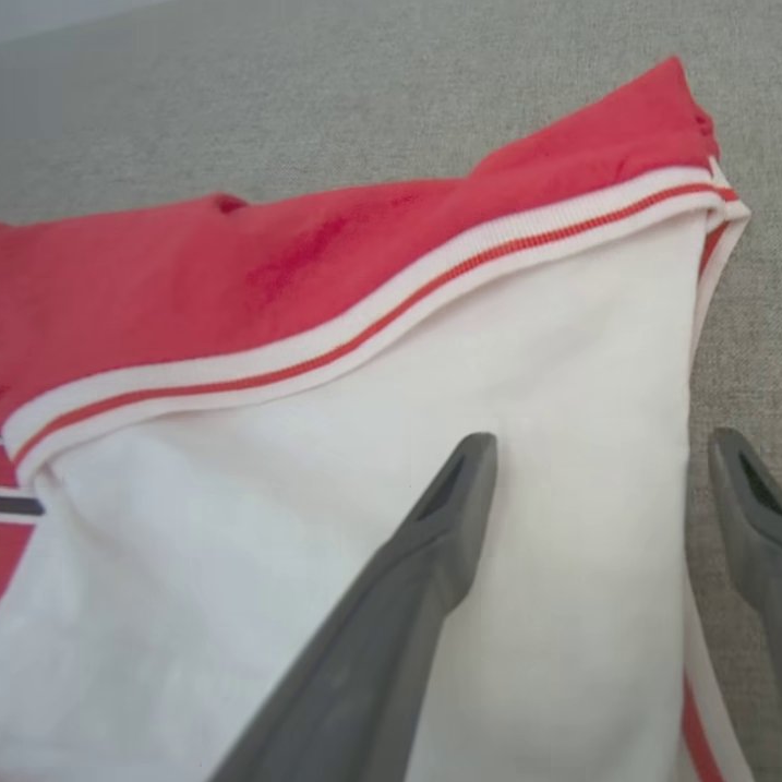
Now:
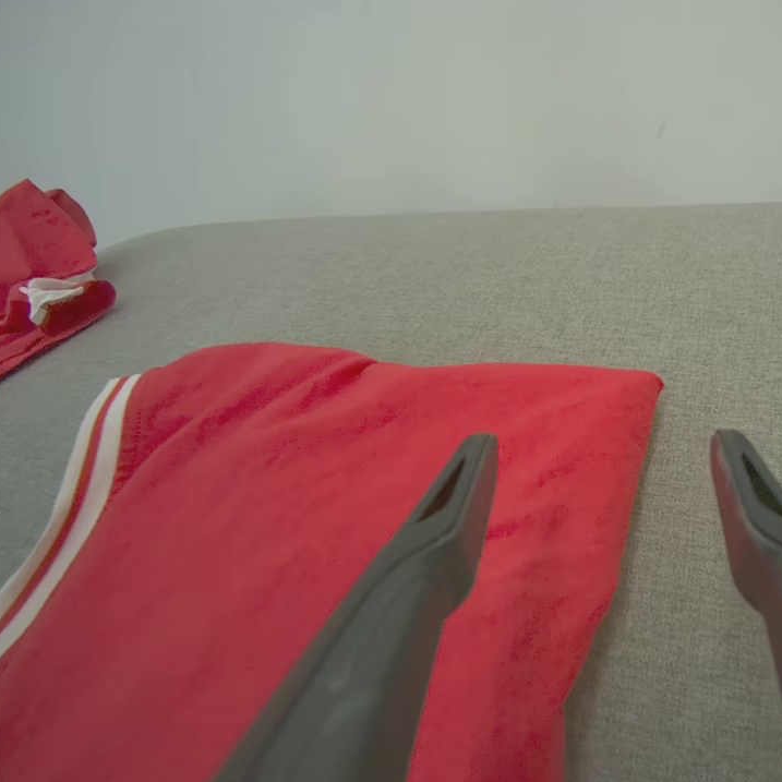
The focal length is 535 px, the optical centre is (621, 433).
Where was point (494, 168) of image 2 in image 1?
out of view
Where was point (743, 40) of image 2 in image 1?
out of view
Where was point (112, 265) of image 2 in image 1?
out of view
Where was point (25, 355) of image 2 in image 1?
out of view
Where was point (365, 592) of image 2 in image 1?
on the gripper
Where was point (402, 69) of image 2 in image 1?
out of view
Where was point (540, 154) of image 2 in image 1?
out of view
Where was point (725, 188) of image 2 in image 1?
out of view
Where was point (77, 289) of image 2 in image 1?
out of view
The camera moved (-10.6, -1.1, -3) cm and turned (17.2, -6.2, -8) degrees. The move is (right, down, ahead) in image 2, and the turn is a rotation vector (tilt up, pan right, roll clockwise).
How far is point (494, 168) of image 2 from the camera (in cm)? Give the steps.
Match in image 1: out of view, so can't triangulate
Depth by eye ≈ 55.6 cm
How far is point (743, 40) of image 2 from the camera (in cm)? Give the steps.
Match in image 1: out of view, so can't triangulate
Depth by eye ≈ 43.2 cm
